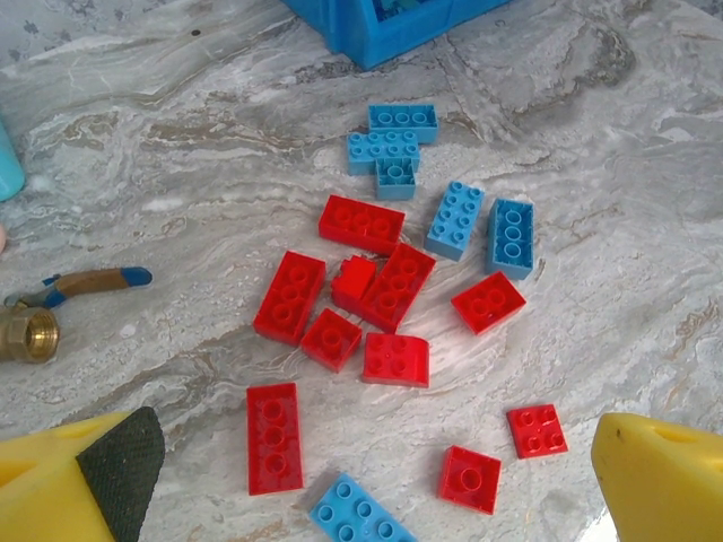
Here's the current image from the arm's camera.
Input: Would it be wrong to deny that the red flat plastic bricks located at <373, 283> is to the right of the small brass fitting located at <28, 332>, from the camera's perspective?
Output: yes
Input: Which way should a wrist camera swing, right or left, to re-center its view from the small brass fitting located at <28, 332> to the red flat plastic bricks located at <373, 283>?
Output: right
